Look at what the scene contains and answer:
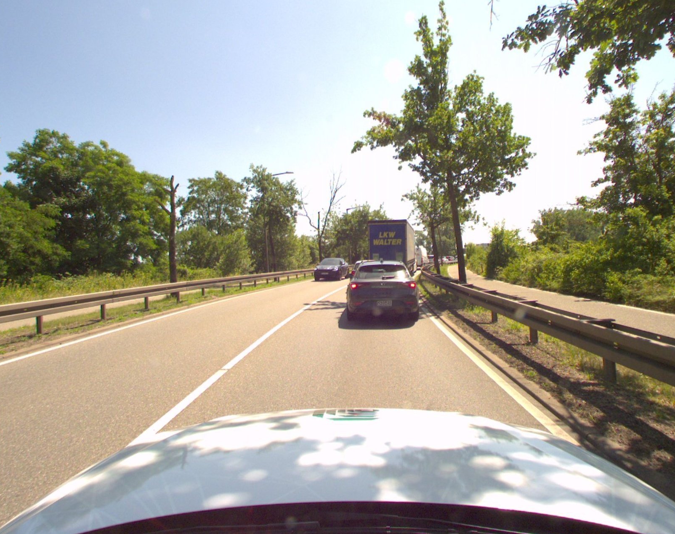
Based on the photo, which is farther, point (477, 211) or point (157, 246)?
point (157, 246)

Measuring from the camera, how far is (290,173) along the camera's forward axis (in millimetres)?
34392

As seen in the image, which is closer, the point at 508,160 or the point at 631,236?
the point at 631,236

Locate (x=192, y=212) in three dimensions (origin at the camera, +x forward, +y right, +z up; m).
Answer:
(54.46, -19.22, 7.19)

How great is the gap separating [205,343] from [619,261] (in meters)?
10.6

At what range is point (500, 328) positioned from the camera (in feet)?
24.6

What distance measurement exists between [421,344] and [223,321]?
5.17m

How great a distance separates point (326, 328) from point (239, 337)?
1.84 metres

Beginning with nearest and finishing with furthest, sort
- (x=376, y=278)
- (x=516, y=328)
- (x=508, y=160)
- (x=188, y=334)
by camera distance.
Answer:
1. (x=516, y=328)
2. (x=188, y=334)
3. (x=376, y=278)
4. (x=508, y=160)

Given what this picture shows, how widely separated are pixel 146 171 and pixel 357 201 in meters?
25.8

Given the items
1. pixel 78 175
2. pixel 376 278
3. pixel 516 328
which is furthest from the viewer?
pixel 78 175

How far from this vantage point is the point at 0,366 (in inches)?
240

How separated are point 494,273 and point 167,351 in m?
19.6

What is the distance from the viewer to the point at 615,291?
10.2m

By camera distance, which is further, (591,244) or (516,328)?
(591,244)

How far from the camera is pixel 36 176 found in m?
29.0

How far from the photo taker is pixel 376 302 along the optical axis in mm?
9132

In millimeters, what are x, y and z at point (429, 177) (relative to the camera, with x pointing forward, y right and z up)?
(15524, 3559, 3386)

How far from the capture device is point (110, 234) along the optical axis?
3504 cm

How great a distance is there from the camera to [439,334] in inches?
312

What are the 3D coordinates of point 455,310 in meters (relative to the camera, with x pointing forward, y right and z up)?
(9.98, 2.90, -1.04)

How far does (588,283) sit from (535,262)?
195 inches

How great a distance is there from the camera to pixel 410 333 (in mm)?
8069
